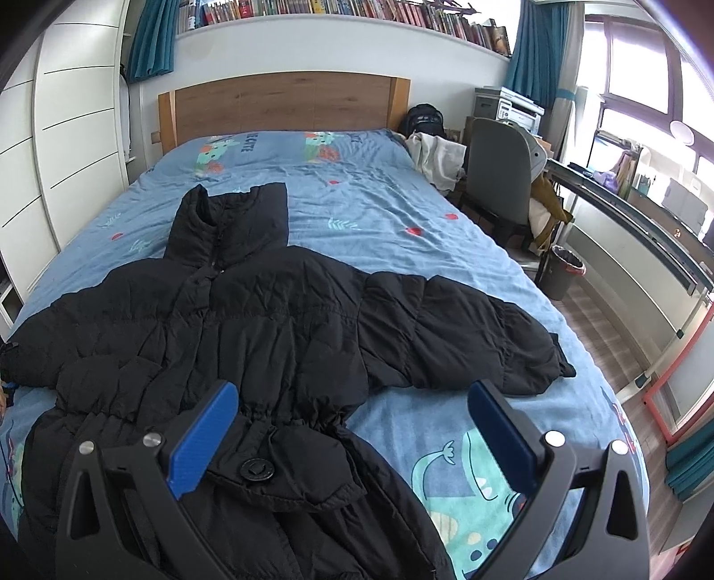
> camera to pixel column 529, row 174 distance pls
0.902 m
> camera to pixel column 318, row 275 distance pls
0.410 m
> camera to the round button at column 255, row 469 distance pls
0.189 m
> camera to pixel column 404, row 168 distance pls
1.218 m
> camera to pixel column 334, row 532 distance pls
0.171 m
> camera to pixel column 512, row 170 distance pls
0.963 m
